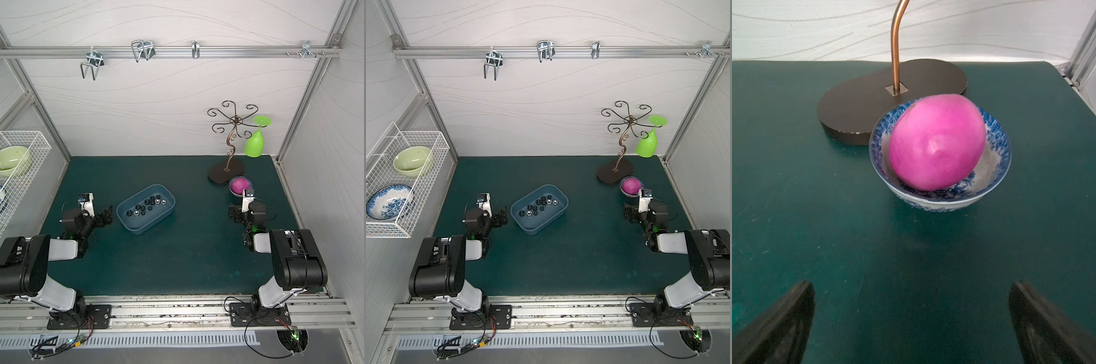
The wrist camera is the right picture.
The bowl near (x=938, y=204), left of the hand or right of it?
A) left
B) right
B
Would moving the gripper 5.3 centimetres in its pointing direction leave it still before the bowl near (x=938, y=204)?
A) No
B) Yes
B
